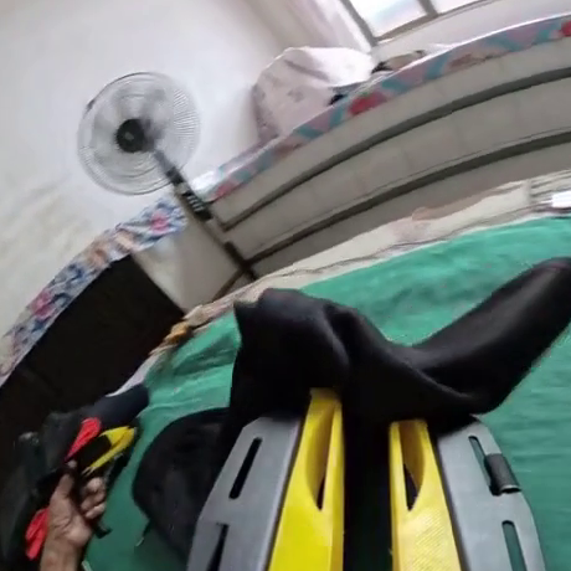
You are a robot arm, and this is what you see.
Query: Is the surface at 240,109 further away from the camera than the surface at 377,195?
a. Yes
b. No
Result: a
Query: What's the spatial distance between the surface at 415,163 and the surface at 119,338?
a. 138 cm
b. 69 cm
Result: a
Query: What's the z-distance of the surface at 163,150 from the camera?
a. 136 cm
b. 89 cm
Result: a
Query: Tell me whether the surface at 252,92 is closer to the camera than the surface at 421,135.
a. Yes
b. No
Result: b
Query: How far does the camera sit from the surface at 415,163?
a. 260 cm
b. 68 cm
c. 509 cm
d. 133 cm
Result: d
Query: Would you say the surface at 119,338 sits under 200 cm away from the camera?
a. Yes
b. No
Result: a
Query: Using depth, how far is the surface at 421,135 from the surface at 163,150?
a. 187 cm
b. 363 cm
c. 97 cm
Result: c
